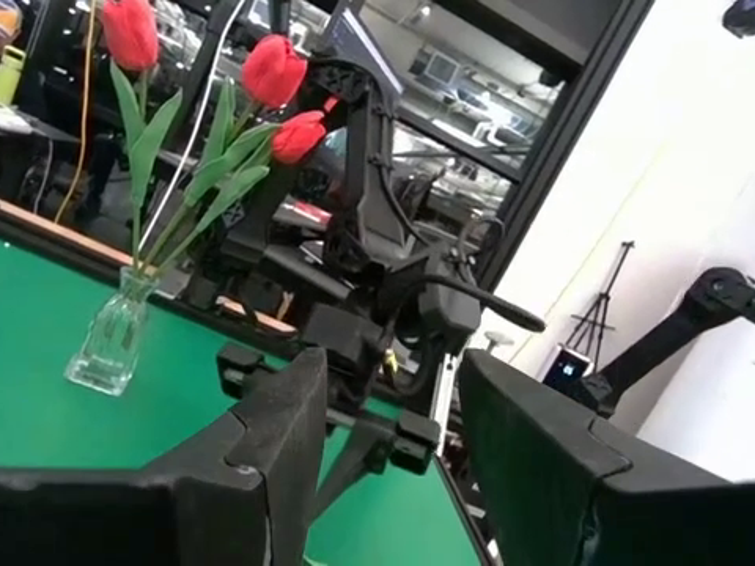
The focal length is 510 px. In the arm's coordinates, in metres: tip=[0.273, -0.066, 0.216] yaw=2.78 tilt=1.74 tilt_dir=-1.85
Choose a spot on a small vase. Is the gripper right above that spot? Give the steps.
Small vase: at (101, 367)
Spot straight below the gripper: below the picture
Offset right in the picture ≈ -0.150 m
Offset up in the picture ≈ 0.345 m
Picture right, in the arm's axes = (cos(yaw), sin(yaw)) = (cos(2.78), sin(2.78)) = (-0.935, 0.354)
Picture up, in the arm's axes = (-sin(yaw), cos(yaw)) = (-0.354, -0.935)
Move = offset right · picture right + offset up · picture up = -0.150 · (-0.935, 0.354) + 0.345 · (-0.354, -0.935) = (0.018, -0.376) m
Goal = tip + move = (0.273, -0.066) + (0.018, -0.376) = (0.291, -0.442) m
Distance to move = √(0.018² + (-0.376)²) = 0.376 m
Lined up (within 0.02 m)? 0.376 ≥ 0.02, so no
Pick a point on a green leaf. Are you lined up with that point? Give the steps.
Green leaf: at (216, 142)
Spot straight below the gripper: below the picture
Offset right in the picture ≈ -0.130 m
Offset up in the picture ≈ 0.301 m
Picture right, in the arm's axes = (cos(yaw), sin(yaw)) = (cos(2.78), sin(2.78)) = (-0.935, 0.354)
Picture up, in the arm's axes = (-sin(yaw), cos(yaw)) = (-0.354, -0.935)
Move = offset right · picture right + offset up · picture up = -0.130 · (-0.935, 0.354) + 0.301 · (-0.354, -0.935) = (0.015, -0.327) m
Goal = tip + move = (0.273, -0.066) + (0.015, -0.327) = (0.288, -0.393) m
Distance to move = √(0.015² + (-0.327)²) = 0.327 m
Lined up (within 0.02 m)? 0.327 ≥ 0.02, so no
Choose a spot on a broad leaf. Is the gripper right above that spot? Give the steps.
Broad leaf: at (132, 117)
Spot straight below the gripper: below the picture
Offset right in the picture ≈ -0.188 m
Offset up in the picture ≈ 0.284 m
Picture right, in the arm's axes = (cos(yaw), sin(yaw)) = (cos(2.78), sin(2.78)) = (-0.935, 0.354)
Picture up, in the arm's axes = (-sin(yaw), cos(yaw)) = (-0.354, -0.935)
Move = offset right · picture right + offset up · picture up = -0.188 · (-0.935, 0.354) + 0.284 · (-0.354, -0.935) = (0.075, -0.332) m
Goal = tip + move = (0.273, -0.066) + (0.075, -0.332) = (0.348, -0.398) m
Distance to move = √(0.075² + (-0.332)²) = 0.340 m
Lined up (within 0.02 m)? 0.340 ≥ 0.02, so no
